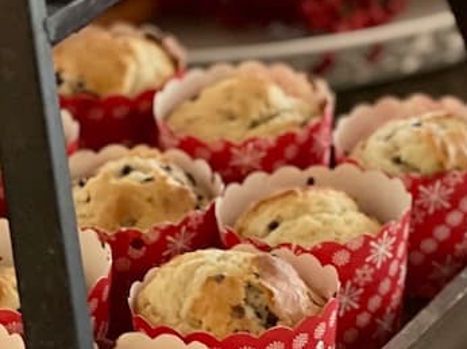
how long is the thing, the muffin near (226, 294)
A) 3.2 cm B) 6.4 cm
B)
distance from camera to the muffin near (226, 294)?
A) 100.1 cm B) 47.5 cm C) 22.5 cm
A)
